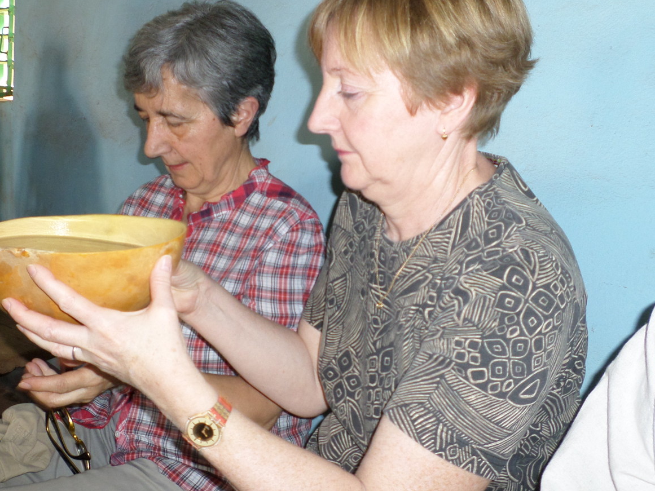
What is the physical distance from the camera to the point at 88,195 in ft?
7.39

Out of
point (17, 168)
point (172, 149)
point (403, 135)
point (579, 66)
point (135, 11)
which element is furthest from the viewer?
point (17, 168)

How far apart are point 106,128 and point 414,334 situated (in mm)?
1614

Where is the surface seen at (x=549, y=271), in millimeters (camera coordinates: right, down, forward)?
(276, 32, 824)

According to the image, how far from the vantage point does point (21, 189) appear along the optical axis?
8.61 feet

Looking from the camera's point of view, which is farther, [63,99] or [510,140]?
[63,99]

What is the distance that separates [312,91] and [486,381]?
0.98 metres

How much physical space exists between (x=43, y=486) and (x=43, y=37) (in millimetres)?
1843

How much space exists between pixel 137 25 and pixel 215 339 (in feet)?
4.36

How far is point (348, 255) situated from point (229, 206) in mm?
377

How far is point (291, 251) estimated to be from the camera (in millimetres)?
1310

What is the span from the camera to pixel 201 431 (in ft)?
2.31

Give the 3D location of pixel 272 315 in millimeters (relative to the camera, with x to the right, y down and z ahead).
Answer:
(-112, 141, 1269)

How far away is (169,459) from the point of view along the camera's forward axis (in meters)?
1.24

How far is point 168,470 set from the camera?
1221mm

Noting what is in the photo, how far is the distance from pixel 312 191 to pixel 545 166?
596mm

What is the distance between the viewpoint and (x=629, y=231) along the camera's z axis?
1.11 m

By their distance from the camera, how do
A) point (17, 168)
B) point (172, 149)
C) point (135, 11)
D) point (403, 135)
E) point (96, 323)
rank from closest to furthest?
point (96, 323) < point (403, 135) < point (172, 149) < point (135, 11) < point (17, 168)

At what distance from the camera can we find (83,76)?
221 cm

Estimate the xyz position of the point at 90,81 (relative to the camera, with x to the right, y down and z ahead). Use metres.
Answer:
(-0.85, -0.59, 2.18)

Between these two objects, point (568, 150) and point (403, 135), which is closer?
point (403, 135)

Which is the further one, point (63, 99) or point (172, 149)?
point (63, 99)

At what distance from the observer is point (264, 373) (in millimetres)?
1129
